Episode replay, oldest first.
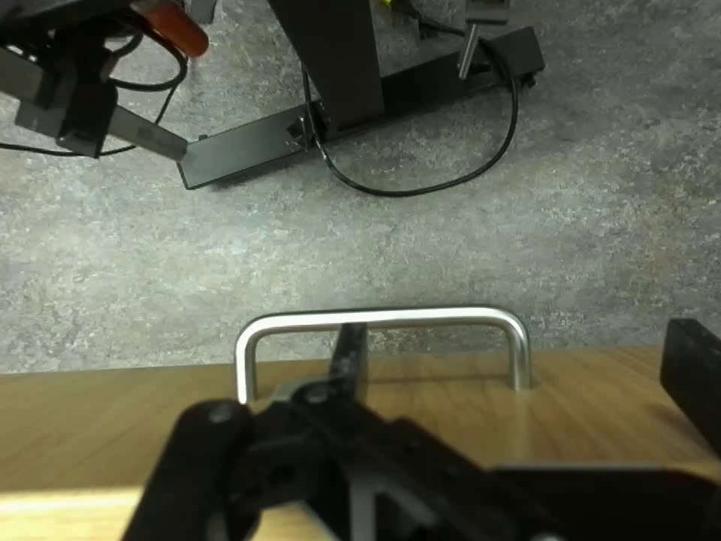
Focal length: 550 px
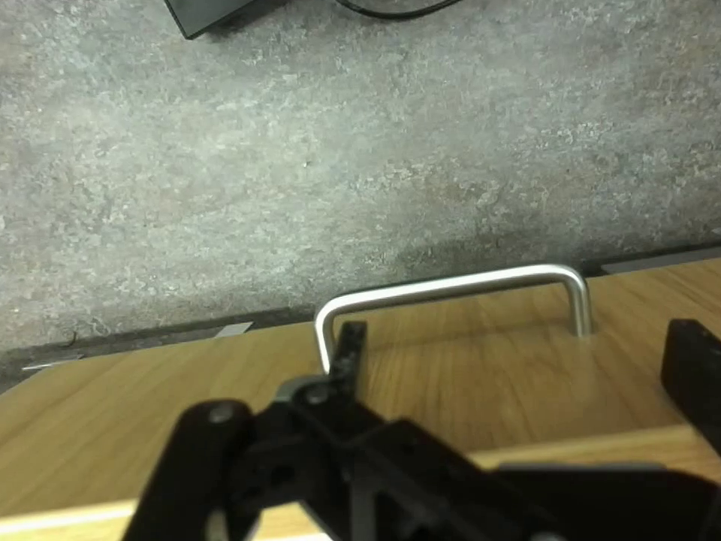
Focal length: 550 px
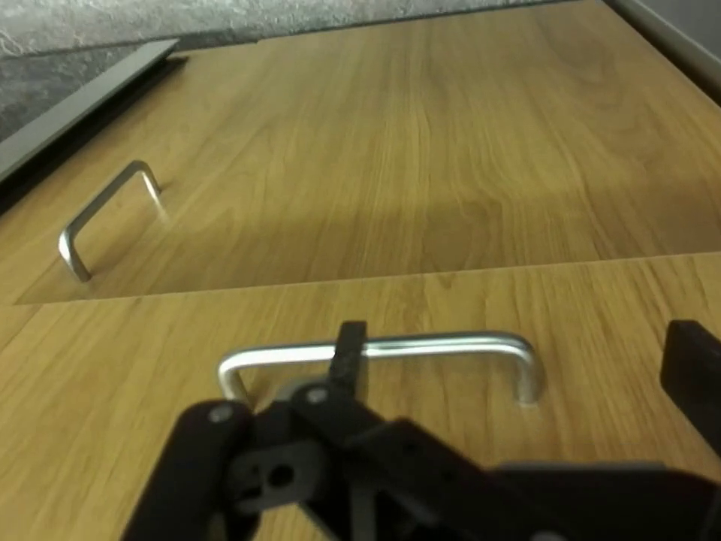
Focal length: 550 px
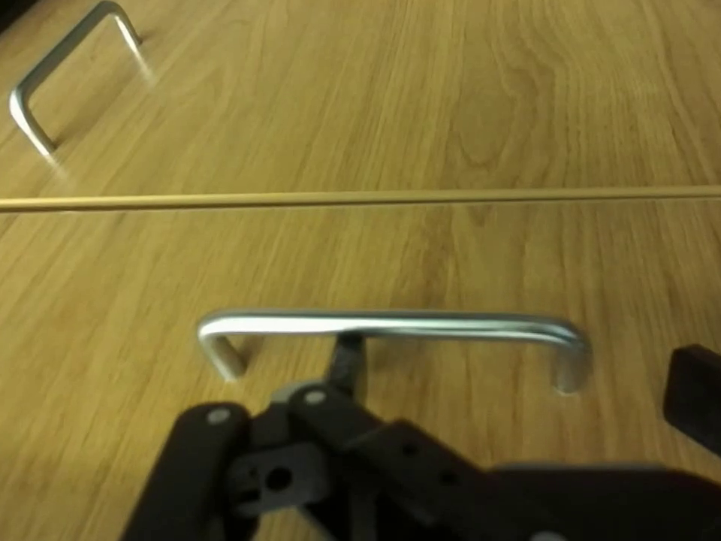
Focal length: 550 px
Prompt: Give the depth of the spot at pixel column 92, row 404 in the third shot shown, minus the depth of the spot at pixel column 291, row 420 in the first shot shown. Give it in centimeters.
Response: 12.1 cm

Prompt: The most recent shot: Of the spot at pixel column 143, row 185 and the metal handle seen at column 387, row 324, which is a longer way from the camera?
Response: the spot at pixel column 143, row 185

